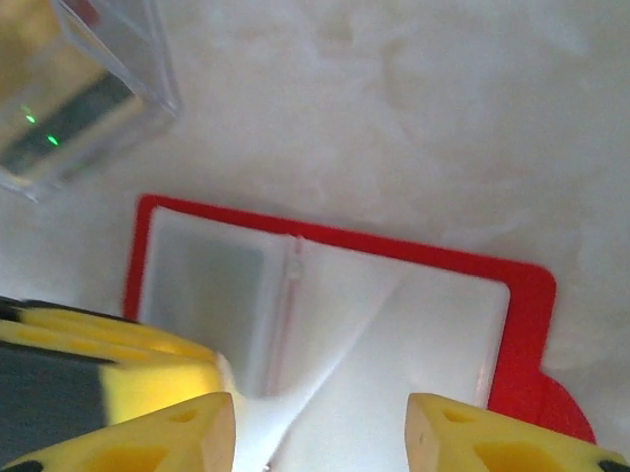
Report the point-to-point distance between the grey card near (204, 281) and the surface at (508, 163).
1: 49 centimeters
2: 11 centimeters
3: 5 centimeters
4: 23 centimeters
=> 2
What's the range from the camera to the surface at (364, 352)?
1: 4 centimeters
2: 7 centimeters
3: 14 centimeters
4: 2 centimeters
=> 3
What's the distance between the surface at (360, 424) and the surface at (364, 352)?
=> 2 centimeters
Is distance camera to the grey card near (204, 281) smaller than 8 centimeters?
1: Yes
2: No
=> 2
